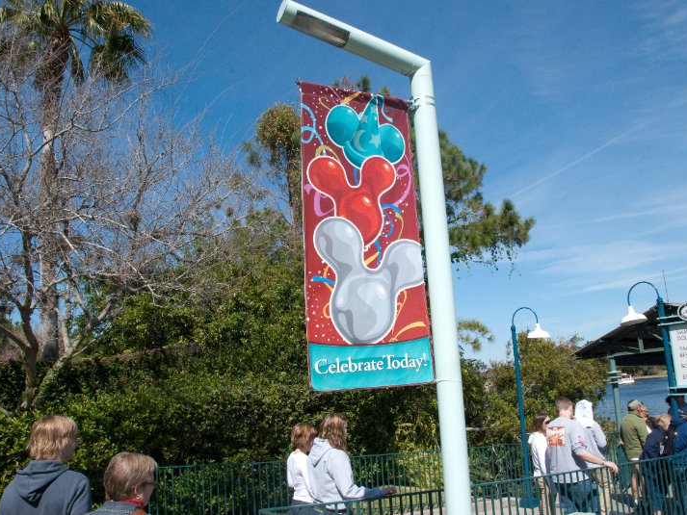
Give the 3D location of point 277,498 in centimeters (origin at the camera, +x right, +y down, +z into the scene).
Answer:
(-103, 379, 1026)

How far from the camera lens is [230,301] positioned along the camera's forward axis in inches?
575

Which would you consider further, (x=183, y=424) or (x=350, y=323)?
(x=183, y=424)

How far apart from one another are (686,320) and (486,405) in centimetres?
910

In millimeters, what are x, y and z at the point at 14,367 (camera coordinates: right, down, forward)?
(-6146, 2056, 12342)

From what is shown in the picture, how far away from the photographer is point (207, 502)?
392 inches

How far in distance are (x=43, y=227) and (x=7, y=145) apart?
138 cm

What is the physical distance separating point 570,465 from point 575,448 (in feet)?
0.71

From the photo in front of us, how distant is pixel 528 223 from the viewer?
1670 centimetres

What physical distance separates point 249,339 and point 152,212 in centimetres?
429

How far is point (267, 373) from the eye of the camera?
13.2m

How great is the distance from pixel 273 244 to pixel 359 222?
13134 millimetres

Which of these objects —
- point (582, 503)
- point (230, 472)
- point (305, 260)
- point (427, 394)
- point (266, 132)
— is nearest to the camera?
point (305, 260)

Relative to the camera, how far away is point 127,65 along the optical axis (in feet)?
47.0

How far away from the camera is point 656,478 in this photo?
7.83 metres

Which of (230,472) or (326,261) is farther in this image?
(230,472)

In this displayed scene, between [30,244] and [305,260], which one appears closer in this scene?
[305,260]

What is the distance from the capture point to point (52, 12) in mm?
13288

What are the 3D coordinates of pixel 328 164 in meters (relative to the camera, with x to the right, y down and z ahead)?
(-0.09, -0.54, 3.75)

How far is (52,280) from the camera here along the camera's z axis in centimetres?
1026

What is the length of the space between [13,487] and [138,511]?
93 cm

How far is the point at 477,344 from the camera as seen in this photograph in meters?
17.3

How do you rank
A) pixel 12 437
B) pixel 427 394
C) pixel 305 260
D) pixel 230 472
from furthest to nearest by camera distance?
pixel 427 394
pixel 230 472
pixel 12 437
pixel 305 260
